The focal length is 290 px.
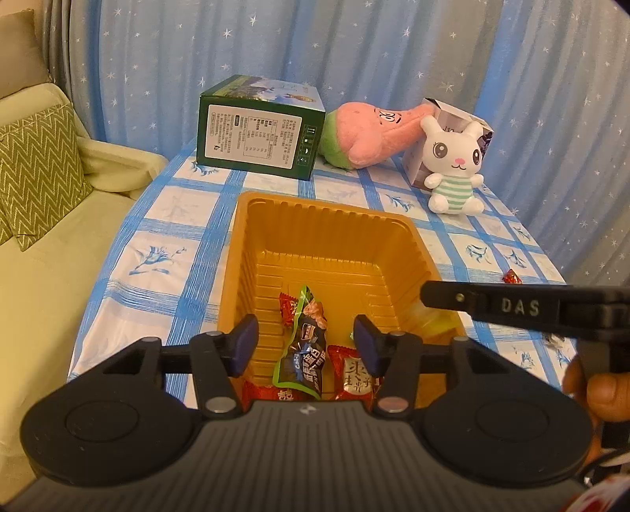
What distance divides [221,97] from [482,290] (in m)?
0.435

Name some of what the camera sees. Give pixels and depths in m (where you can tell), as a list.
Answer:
- blue-checked tablecloth (165, 236): 0.329 m
- zigzag cushion (35, 173)
- plush rabbit (453, 165): 0.470 m
- pale green sofa (47, 244)

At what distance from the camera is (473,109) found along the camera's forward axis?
2.116 feet

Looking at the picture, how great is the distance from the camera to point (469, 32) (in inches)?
19.00

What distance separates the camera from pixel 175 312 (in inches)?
10.31

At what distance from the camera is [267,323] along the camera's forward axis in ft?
0.913

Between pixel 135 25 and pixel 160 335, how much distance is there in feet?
3.448

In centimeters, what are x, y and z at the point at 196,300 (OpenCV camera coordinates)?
(-11.1, 5.2, 27.8)

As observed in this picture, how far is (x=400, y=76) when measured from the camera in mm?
676

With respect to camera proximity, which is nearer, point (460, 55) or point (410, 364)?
point (410, 364)

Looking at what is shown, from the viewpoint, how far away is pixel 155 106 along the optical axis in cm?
86.1

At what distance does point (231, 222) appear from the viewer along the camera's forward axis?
1.234 ft

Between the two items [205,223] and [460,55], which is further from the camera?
[460,55]

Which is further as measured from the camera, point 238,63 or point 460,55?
point 238,63

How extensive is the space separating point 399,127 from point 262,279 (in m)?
0.414

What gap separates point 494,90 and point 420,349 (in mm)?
864

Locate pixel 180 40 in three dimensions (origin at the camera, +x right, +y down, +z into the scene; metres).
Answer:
(-0.396, -0.653, 0.687)

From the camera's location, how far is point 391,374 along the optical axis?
0.073m
